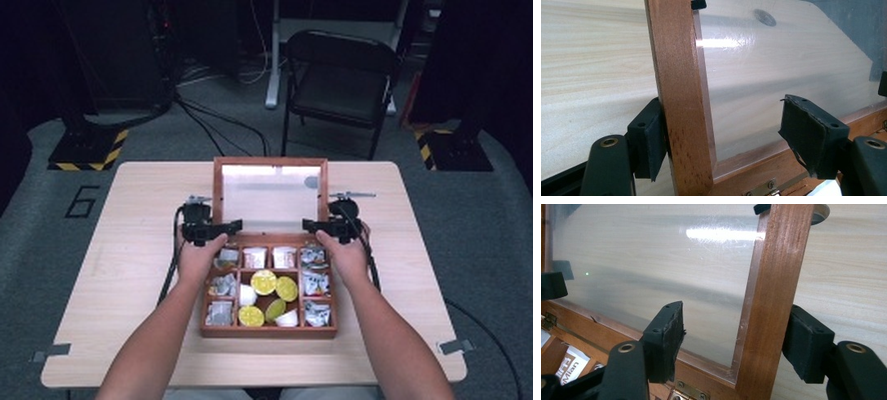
The camera depth at the surface at <765, 176> is 3.4 inches.
The camera sees the surface at <659, 58> at a depth of 2.8 inches.
The surface at <693, 131> has a depth from the camera of 2.9 inches.
The camera is separated from the surface at <692, 121> by 2.9 inches.
For the surface at <594, 81> versus the surface at <728, 182>, closer to the camera is the surface at <728, 182>.
Looking through the camera, the surface at <819, 153> is about 2.8 inches away.
The segment joining the surface at <692, 121> and the surface at <693, 131> has a length of 0.2 inches.
